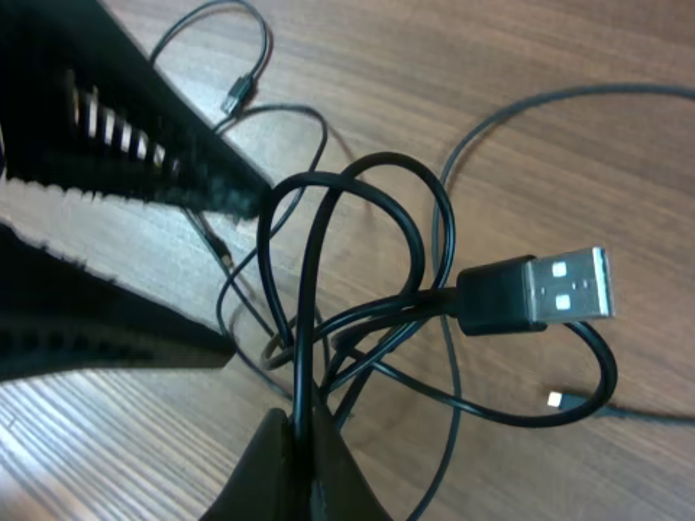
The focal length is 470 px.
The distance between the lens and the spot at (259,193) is one hundred twenty millimetres.
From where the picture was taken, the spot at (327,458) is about seventy millimetres away.
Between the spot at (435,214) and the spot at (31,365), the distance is two hundred sixty millimetres.
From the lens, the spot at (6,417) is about three hundred thirty-five millimetres away.
